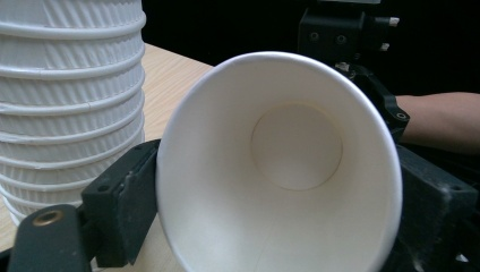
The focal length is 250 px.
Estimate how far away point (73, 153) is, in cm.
11.4
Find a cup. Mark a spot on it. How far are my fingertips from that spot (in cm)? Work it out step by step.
Where the fingertips would meet: pixel (261, 152), depth ≈ 11.4 cm
Cup: pixel (280, 170), depth ≈ 10.8 cm
Ahead = object depth − fingertip depth = 10.8 − 11.4 = -0.6 cm
Right of the fingertips ≈ 0.8 cm
Down from the fingertips ≈ 0.8 cm
Total distance = √(ahead² + right² + down²) = √((-0.6)² + 0.8² + 0.8²) = 1.3 cm
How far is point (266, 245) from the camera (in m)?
0.086
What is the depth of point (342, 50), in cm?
17.7
